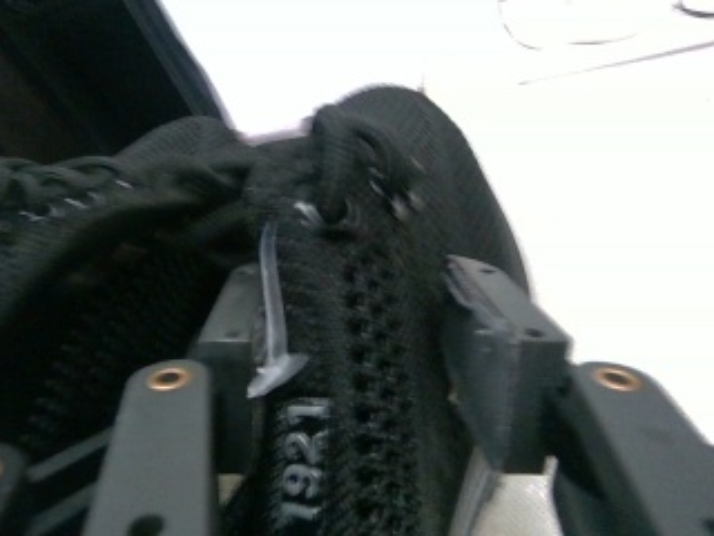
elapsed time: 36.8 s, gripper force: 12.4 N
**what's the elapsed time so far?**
36.8 s

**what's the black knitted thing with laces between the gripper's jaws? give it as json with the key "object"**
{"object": "shoe"}

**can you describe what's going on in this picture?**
a dark gripper has its two jaws on either side of a black knit shoe with laces and raised numbers on it. another black laced shoe sits next to it on the left. the surface behind them is bright white, and the picture is a bit blurry.

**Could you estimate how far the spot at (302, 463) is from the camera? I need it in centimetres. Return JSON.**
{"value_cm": 8.5}

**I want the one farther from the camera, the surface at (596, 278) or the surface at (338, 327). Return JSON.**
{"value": "surface at (596, 278)"}

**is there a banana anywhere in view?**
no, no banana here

